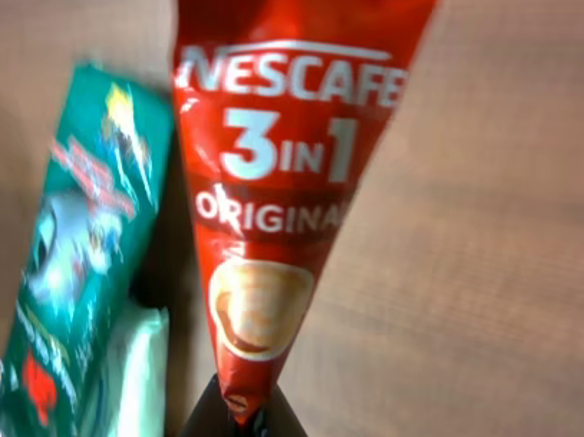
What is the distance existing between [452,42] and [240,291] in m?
0.18

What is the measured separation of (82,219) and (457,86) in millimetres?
211

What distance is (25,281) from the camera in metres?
0.32

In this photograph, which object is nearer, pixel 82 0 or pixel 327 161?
pixel 327 161

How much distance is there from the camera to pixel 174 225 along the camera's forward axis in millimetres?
285

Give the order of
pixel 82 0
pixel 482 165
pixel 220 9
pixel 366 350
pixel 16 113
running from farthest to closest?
1. pixel 16 113
2. pixel 82 0
3. pixel 366 350
4. pixel 482 165
5. pixel 220 9

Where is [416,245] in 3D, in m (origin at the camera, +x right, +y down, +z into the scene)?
(0.057, 0.013, 0.222)

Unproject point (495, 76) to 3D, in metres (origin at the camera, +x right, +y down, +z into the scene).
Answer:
(0.085, -0.060, 0.205)

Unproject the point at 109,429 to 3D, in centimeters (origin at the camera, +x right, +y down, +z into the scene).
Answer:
(-11.3, 13.1, 27.6)

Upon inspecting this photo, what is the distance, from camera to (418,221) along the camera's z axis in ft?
0.73

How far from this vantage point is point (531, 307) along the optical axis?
0.20m

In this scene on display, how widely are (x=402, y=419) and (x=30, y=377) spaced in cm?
25.2

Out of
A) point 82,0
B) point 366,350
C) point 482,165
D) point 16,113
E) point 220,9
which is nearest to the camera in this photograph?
point 220,9

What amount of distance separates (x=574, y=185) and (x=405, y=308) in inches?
3.38

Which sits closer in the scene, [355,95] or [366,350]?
[355,95]

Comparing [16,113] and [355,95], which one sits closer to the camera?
[355,95]

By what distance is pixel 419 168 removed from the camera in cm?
22.0

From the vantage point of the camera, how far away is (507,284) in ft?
0.68

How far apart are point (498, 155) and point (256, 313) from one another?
0.17 m

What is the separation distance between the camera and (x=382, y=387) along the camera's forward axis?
0.23 meters

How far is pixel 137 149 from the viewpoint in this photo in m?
0.24

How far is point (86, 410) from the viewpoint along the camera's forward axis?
27.0cm

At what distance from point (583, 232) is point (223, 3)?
185mm
